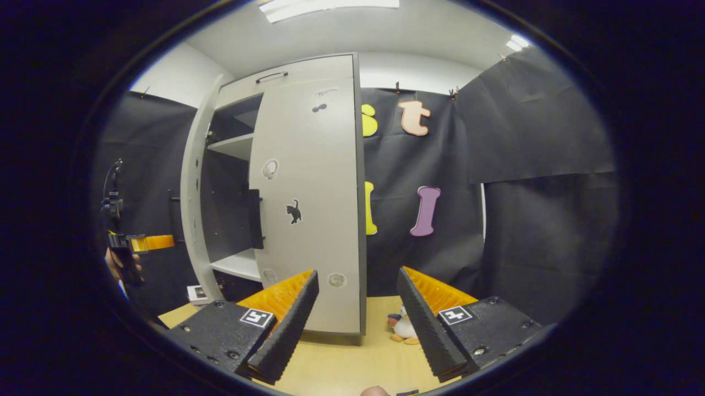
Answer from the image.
Need depth of the surface at <435, 214> from the camera. Report lengths in centimetres. No need to be exact. Say it as you would aloud.
Answer:
eighty-seven centimetres
From where this photo was taken, how far away is the small plush toy at <402, 328>? Report lengths in centimetres. No need to be exact. Say it as you would aloud.
Answer:
forty-nine centimetres
When you look at this picture and think about how far things are from the camera, which would you say is nearer, the surface at <350, 163> or the surface at <467, 208>?
Answer:
the surface at <350, 163>
